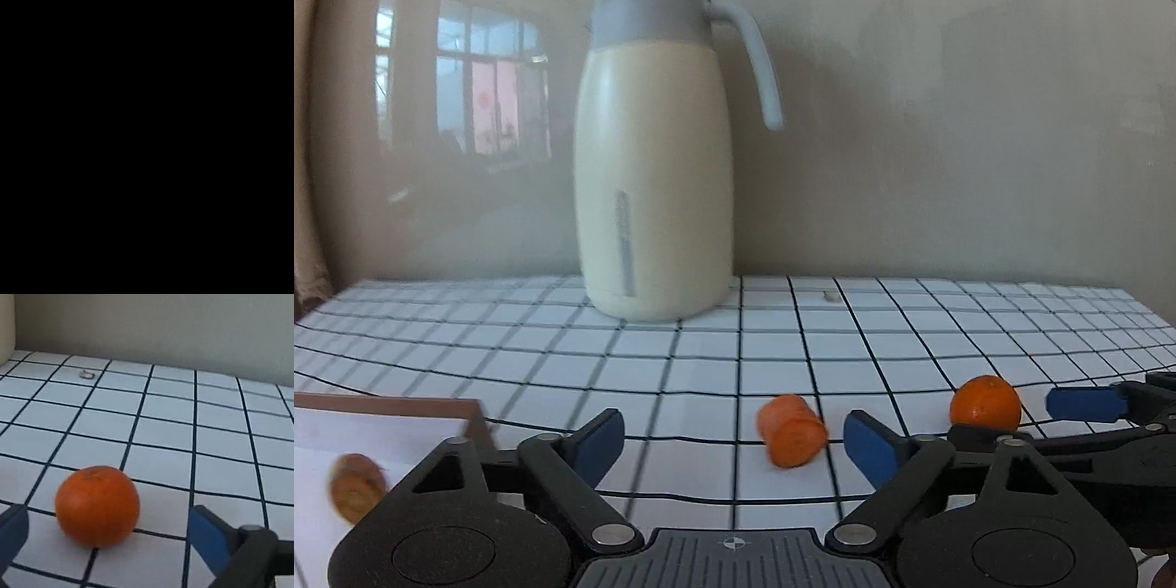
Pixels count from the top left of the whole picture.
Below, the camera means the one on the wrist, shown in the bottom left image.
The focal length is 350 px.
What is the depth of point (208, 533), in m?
0.11
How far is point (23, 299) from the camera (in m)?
0.40
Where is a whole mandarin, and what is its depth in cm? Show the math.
Location: (98, 506)
Edge pixels: (57, 520), (138, 494)
Apparent size = √((138 - 57)² + (520 - 494)²) = 85 px
Physical size ≈ 4.1 cm
Depth = focal length × physical size / apparent size = 350 × 4.1 / 85 = 16.9 cm
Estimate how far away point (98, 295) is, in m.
0.38
